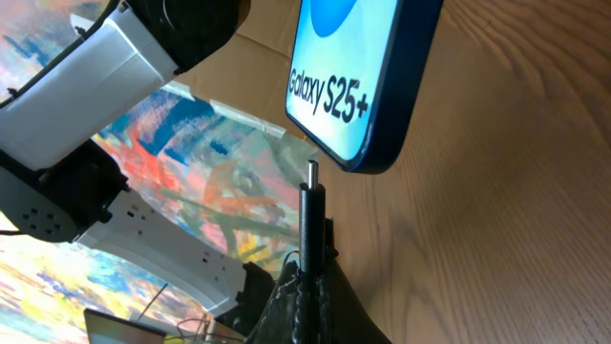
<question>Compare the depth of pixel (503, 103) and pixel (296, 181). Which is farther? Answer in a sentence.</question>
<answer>The more distant is pixel (296, 181).</answer>
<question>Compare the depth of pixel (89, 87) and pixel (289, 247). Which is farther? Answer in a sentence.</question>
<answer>The more distant is pixel (289, 247).</answer>
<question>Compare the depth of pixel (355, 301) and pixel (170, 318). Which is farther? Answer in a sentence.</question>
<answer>The more distant is pixel (170, 318).</answer>
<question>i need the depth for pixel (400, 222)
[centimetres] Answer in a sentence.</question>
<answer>It's 40.6 centimetres away.</answer>
